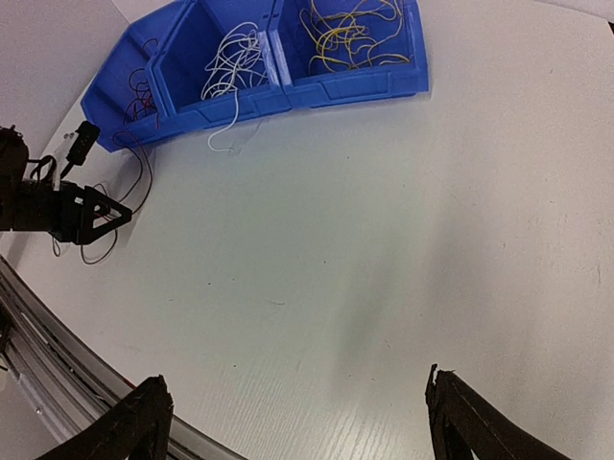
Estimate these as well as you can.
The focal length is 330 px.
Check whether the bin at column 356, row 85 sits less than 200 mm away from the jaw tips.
no
